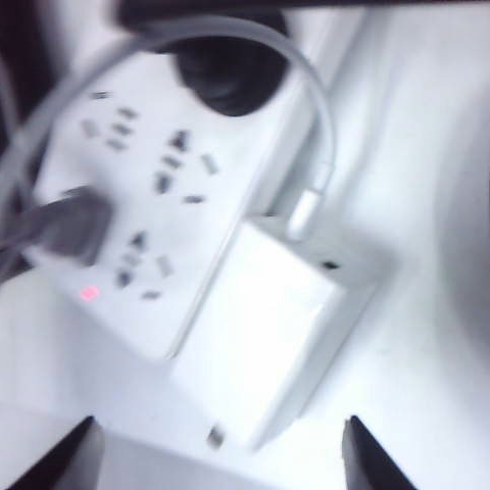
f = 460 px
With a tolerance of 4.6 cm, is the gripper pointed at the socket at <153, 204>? Yes.
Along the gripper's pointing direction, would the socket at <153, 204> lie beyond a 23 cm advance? No.
